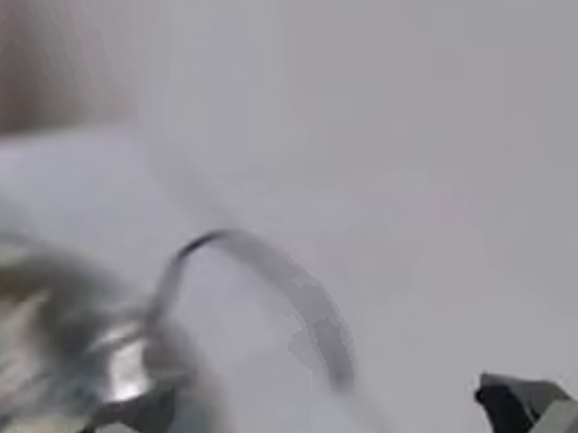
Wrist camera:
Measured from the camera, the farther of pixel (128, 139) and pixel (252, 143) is pixel (128, 139).
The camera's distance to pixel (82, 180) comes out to 32.1 in.
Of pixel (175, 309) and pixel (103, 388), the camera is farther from pixel (175, 309).
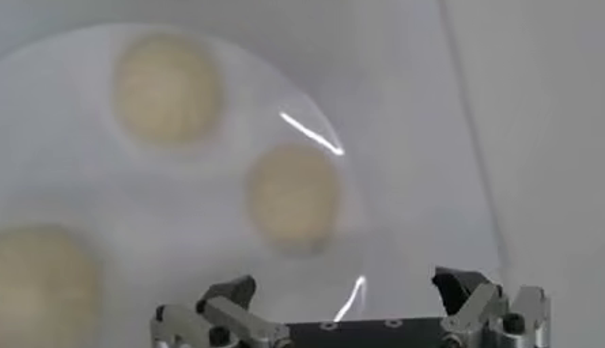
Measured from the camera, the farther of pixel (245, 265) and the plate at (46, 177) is pixel (245, 265).
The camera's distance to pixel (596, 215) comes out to 16.6 in.
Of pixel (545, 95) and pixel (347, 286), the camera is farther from pixel (545, 95).
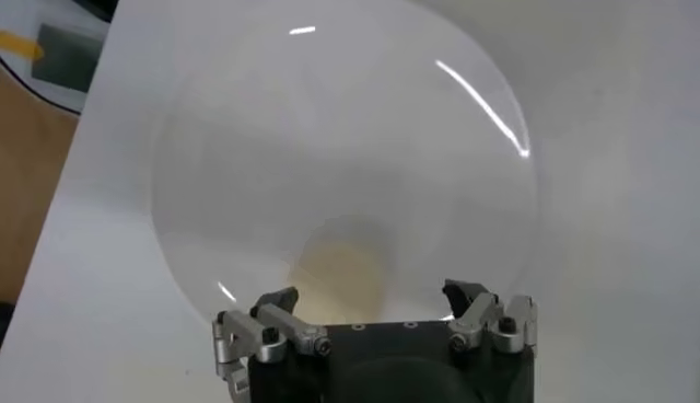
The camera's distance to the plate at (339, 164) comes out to 12.2 in.
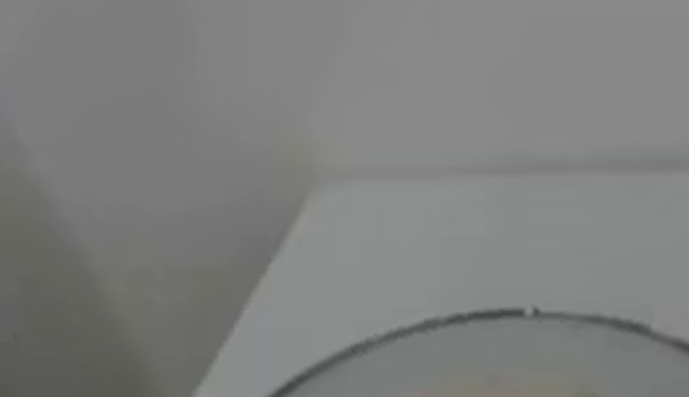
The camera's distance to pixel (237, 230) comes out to 28.3 in.
